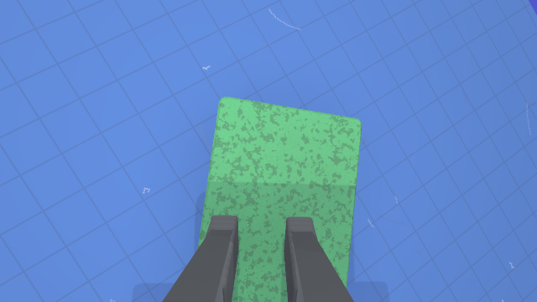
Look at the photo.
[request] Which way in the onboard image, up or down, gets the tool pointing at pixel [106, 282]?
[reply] down
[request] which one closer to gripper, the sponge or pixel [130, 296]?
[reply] sponge
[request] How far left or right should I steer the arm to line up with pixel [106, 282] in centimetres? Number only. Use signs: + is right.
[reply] -7.6
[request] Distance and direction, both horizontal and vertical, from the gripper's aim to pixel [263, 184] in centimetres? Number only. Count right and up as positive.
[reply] (+0.0, +1.2)
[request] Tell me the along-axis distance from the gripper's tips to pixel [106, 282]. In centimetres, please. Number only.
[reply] 0.8
